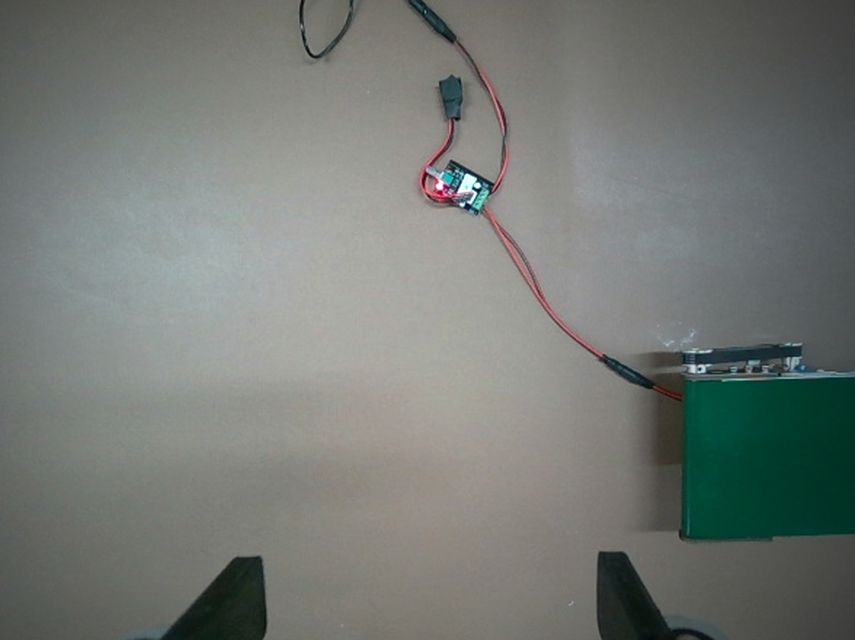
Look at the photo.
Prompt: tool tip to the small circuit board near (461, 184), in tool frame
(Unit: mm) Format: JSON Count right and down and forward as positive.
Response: {"right_mm": 2, "down_mm": -193, "forward_mm": 396}

